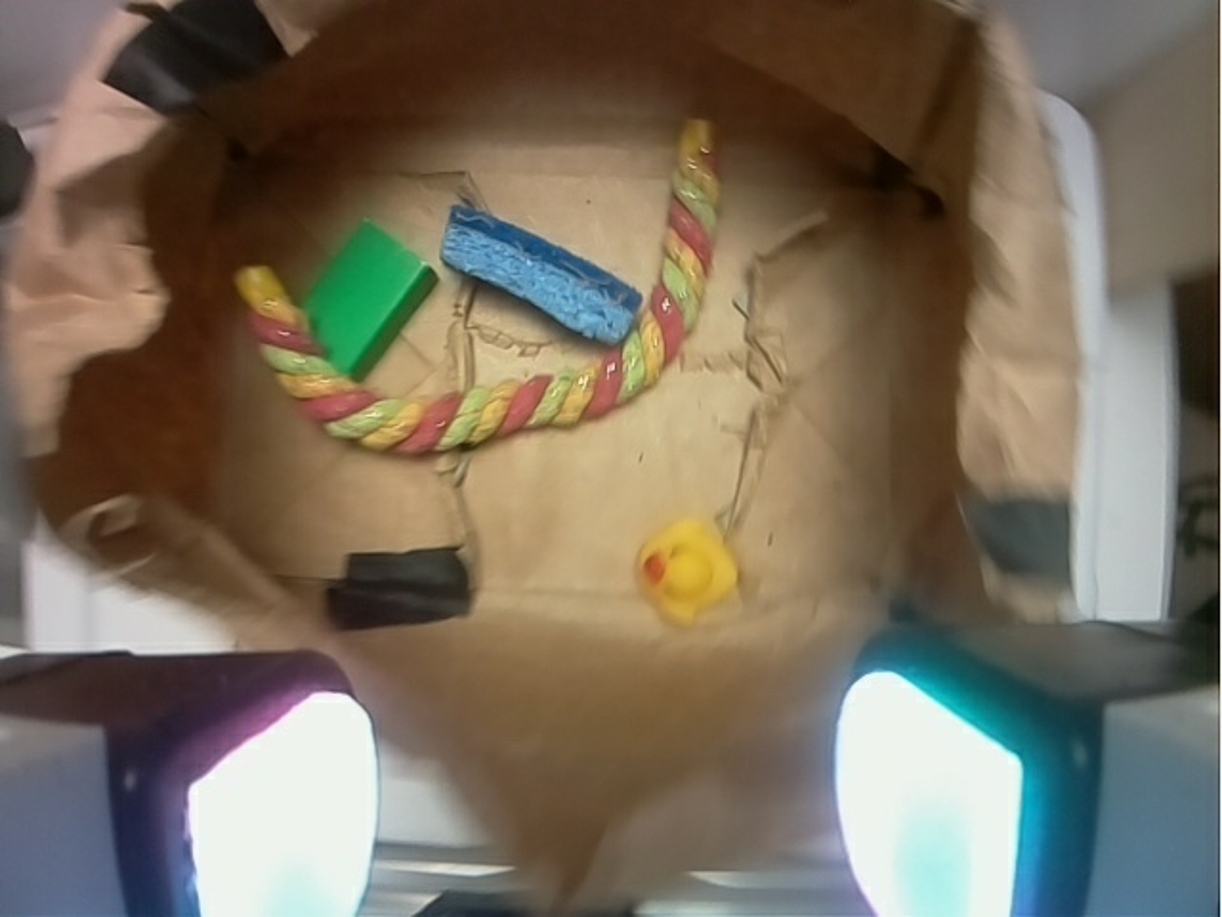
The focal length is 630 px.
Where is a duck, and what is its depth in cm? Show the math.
Location: (684, 564)
Edge pixels: (650, 599), (723, 540)
Size in pixels = √((723 − 650)² + (599 − 540)²) = 94 px
Actual size ≈ 3.3 cm
Depth = focal length × actual size ÷ size in pixels = 630 × 3.3 ÷ 94 = 22.1 cm
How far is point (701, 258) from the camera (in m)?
0.218
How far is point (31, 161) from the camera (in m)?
0.233
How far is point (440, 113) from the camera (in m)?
0.218
